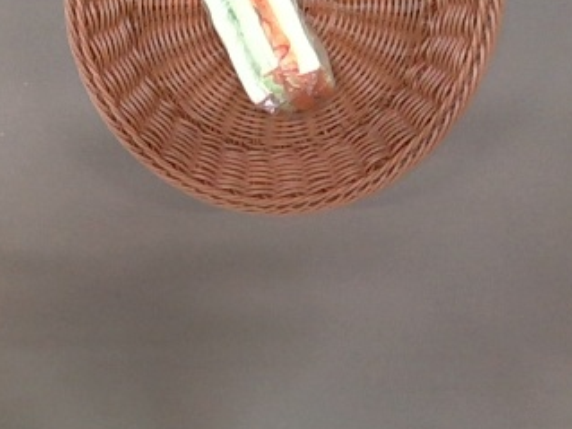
[request] Report the point-to-point distance between the spot at (54, 117) and the spot at (420, 122). Measure in centimetres. Roughly is fine. Answer in a sentence.
[reply] The spot at (420, 122) lies at a distance from the spot at (54, 117) of about 29 cm.
[request] Locate the basket with one point. (Use "skip" if it's out of view.)
[reply] (185, 148)
[request] Give me the depth of the spot at (519, 300). Measure in centimetres. Roughly is fine. Answer in a sentence.
[reply] The distance between the lens and the spot at (519, 300) is 62 cm.
[request] what's the real distance the sandwich @ (255, 0) to the spot at (565, 397)
Measure in centimetres. Roughly is fine. Answer in a sentence. (Use "skip" if it's out of view.)
[reply] In the real scene, the sandwich @ (255, 0) and the spot at (565, 397) are separated by 46 cm, point to point.
